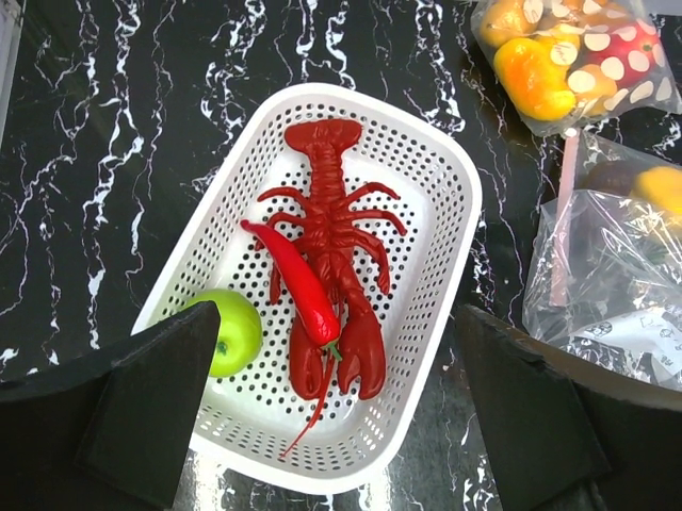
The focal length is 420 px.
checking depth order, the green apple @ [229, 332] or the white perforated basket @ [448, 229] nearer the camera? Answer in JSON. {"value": "green apple"}
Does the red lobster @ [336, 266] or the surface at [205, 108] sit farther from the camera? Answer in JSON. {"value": "surface at [205, 108]"}
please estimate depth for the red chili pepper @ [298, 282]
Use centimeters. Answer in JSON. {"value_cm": 38.8}
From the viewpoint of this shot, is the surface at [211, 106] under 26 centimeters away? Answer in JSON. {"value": false}
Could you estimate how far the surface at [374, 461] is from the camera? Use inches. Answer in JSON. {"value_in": 13.1}
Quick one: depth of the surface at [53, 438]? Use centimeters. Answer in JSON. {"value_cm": 6.6}
